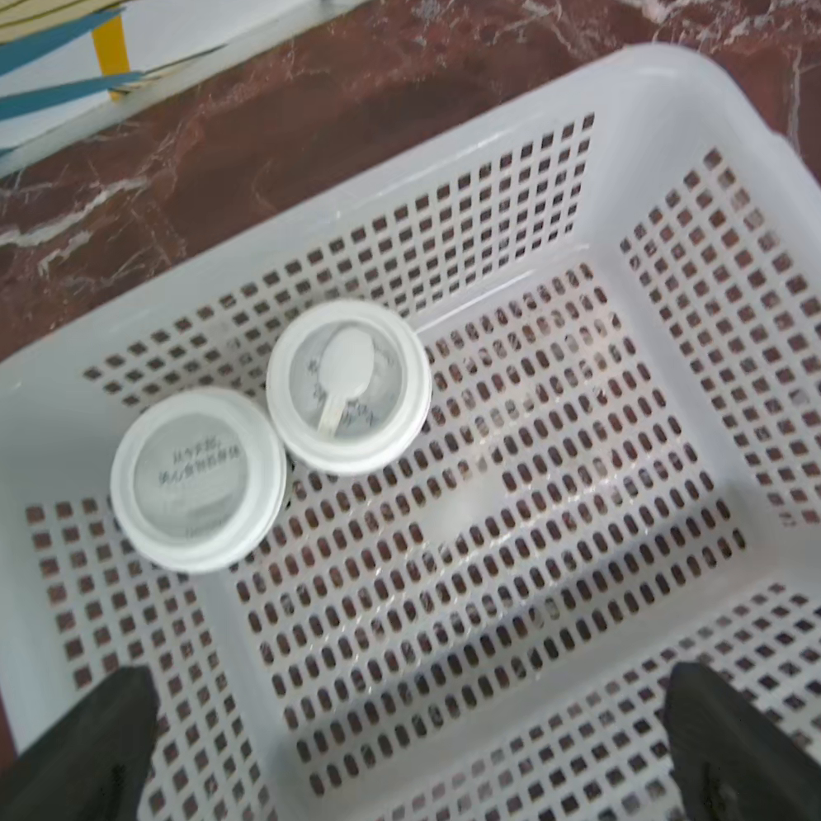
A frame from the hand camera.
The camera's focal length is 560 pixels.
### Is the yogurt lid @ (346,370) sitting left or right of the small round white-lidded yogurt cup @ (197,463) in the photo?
right

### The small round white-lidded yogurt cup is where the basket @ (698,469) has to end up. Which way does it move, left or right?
left

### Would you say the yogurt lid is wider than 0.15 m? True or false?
false

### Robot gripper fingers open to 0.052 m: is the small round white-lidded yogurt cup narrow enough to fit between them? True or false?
false

